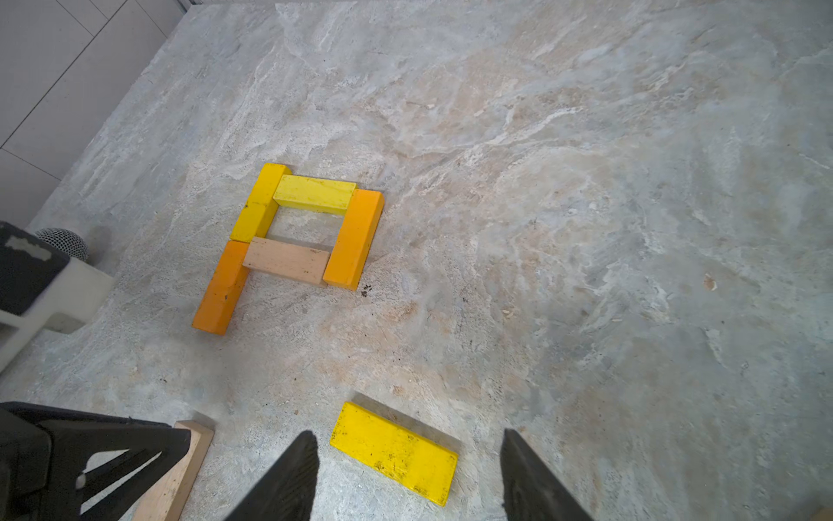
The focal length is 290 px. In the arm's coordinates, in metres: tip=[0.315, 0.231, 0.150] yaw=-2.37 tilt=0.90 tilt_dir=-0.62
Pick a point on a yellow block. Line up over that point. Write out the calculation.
Yellow block: pixel (406, 456)
Spot straight below the gripper: (445, 428)
Gap right in the picture ≈ -0.026 m
Gap up in the picture ≈ -0.017 m
Picture right, in the arm's axes = (cos(yaw), sin(yaw)) = (cos(-2.37), sin(-2.37)) = (-0.717, -0.697)
Picture up, in the arm's axes = (-sin(yaw), cos(yaw)) = (0.697, -0.717)
Move = gap right × picture right + gap up × picture up = -0.026 × (-0.717, -0.697) + (-0.017) × (0.697, -0.717) = (0.007, 0.030) m
New position = tip + move = (0.315, 0.231) + (0.007, 0.030) = (0.322, 0.261) m
Distance to move = √(0.007² + 0.030²) = 0.031 m
Lined up already (within 0.02 m)? 0.031 ≥ 0.02, so no
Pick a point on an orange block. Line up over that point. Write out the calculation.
Orange block: pixel (212, 317)
Spot straight below the gripper: (445, 428)
Gap right in the picture ≈ -0.216 m
Gap up in the picture ≈ 0.086 m
Picture right, in the arm's axes = (cos(yaw), sin(yaw)) = (cos(-2.37), sin(-2.37)) = (-0.717, -0.697)
Picture up, in the arm's axes = (-sin(yaw), cos(yaw)) = (0.697, -0.717)
Move = gap right × picture right + gap up × picture up = -0.216 × (-0.717, -0.697) + 0.086 × (0.697, -0.717) = (0.215, 0.089) m
New position = tip + move = (0.315, 0.231) + (0.215, 0.089) = (0.530, 0.320) m
Distance to move = √(0.215² + 0.089²) = 0.233 m
Lined up already (within 0.02 m)? 0.233 ≥ 0.02, so no
